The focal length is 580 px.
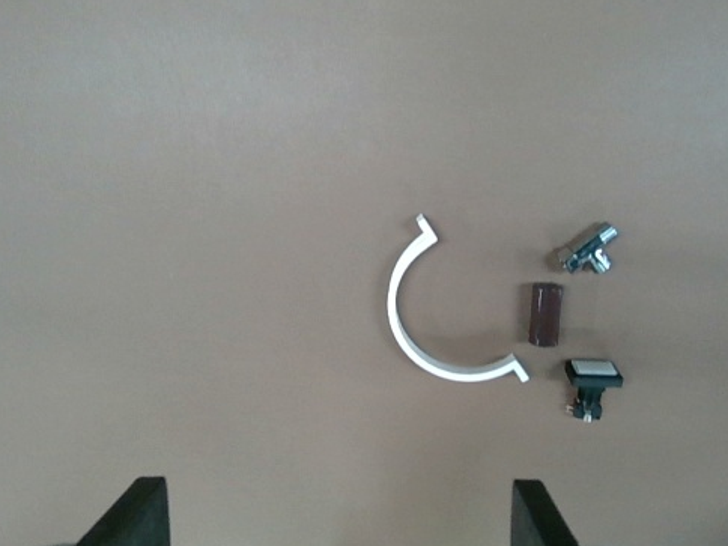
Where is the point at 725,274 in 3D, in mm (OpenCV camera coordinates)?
(363, 2, 574)

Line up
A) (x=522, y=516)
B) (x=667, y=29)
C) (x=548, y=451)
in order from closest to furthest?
(x=522, y=516)
(x=667, y=29)
(x=548, y=451)

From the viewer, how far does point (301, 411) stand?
0.642m

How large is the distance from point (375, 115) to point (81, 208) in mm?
320

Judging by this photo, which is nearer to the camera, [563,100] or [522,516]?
[522,516]

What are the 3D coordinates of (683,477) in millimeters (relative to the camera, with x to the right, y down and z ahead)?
(351, 225, 621)

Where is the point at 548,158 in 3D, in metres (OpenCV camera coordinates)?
(0.179, -0.111, 0.566)

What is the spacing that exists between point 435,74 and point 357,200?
0.466ft

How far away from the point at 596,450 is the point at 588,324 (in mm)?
145

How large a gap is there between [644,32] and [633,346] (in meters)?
0.306

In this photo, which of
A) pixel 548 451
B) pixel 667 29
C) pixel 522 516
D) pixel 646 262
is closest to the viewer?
pixel 522 516

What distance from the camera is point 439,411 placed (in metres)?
0.629

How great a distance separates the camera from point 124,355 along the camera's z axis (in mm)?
646

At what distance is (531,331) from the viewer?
58.6 centimetres

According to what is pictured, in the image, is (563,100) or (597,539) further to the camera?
(597,539)

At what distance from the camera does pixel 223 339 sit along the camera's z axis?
0.632 metres

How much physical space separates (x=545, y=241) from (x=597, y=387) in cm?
15.6

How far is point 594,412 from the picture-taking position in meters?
0.598

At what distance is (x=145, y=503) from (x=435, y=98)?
0.498 metres

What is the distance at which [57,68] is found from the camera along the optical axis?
0.587 metres

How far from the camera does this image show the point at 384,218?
59.2 centimetres

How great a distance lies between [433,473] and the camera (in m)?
0.645
